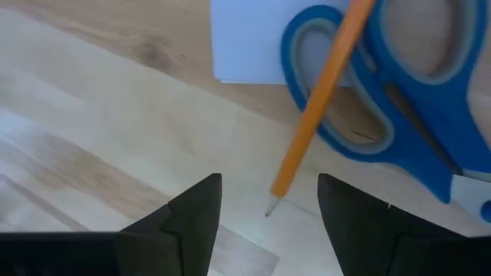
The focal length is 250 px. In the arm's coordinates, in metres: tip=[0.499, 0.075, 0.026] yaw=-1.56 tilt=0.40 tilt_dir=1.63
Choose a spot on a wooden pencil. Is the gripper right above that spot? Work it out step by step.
Wooden pencil: at (318, 111)
Where the gripper would land: (275, 173)
Error right in the picture ~ 0.016 m
Error up in the picture ~ 0.031 m
Picture right, in the arm's axes = (cos(yaw), sin(yaw)) = (cos(-1.56), sin(-1.56)) = (0.011, -1.000)
Picture up, in the arm's axes = (-sin(yaw), cos(yaw)) = (1.000, 0.011)
Move = error right * picture right + error up * picture up = 0.016 * (0.011, -1.000) + 0.031 * (1.000, 0.011) = (0.031, -0.016) m
Target = tip + move = (0.499, 0.075) + (0.031, -0.016) = (0.530, 0.059) m
Length of the move = sqrt(0.031**2 + (-0.016)**2) = 0.035 m
Lined up (within 0.02 m)? 0.035 >= 0.02, so no
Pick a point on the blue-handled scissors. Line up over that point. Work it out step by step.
Blue-handled scissors: at (433, 95)
Where the gripper would land: (275, 173)
Error right in the picture ~ 0.056 m
Error up in the picture ~ 0.038 m
Picture right, in the arm's axes = (cos(yaw), sin(yaw)) = (cos(-1.56), sin(-1.56)) = (0.011, -1.000)
Picture up, in the arm's axes = (-sin(yaw), cos(yaw)) = (1.000, 0.011)
Move = error right * picture right + error up * picture up = 0.056 * (0.011, -1.000) + 0.038 * (1.000, 0.011) = (0.039, -0.056) m
Target = tip + move = (0.499, 0.075) + (0.039, -0.056) = (0.538, 0.019) m
Length of the move = sqrt(0.039**2 + (-0.056)**2) = 0.068 m
Lined up before moving (within 0.02 m)? 0.068 >= 0.02, so no
